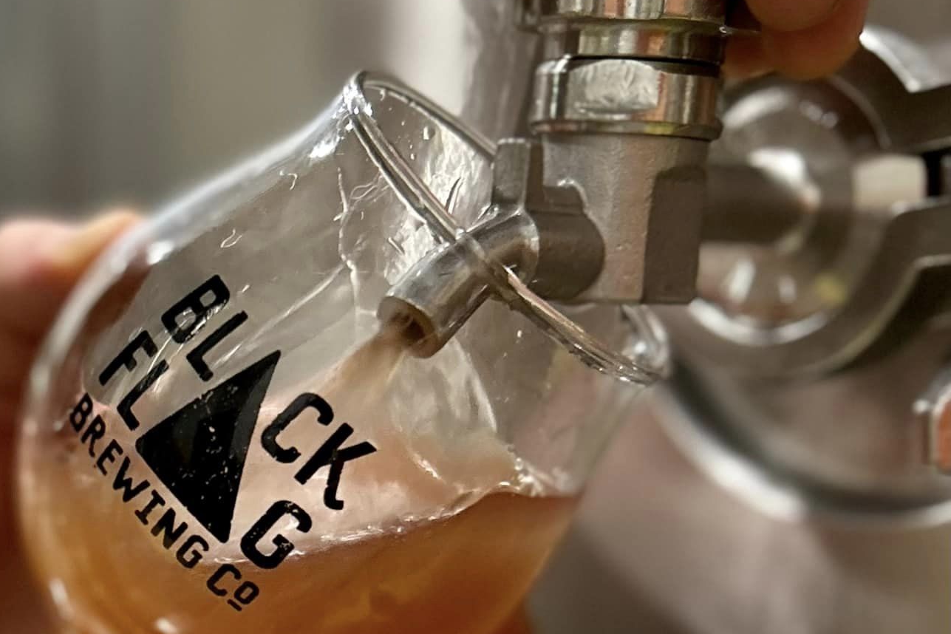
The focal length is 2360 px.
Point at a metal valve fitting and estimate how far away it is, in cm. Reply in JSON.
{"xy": [601, 128], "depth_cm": 37.7}
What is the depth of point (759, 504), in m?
0.465
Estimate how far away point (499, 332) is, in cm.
38.8
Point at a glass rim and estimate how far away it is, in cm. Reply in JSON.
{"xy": [491, 268], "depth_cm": 37.2}
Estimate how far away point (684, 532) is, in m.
0.479
